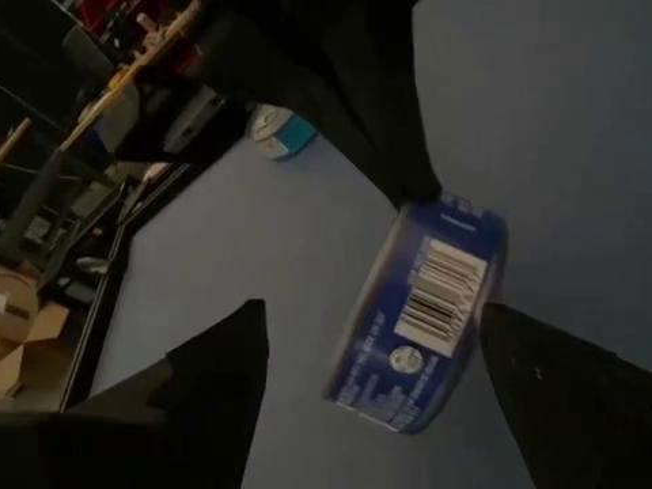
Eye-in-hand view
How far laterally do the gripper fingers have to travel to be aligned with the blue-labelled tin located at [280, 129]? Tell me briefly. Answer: Around 0.071m left.
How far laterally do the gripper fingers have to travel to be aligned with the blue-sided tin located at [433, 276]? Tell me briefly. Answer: Around 0.015m right.
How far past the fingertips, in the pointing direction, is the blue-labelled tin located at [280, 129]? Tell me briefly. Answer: 0.321m in the pointing direction.
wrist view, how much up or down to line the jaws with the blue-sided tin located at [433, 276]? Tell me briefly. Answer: Offset is 0.005m up.
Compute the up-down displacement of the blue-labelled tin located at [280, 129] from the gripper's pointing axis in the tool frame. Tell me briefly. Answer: That's 0.020m up, gripper frame.
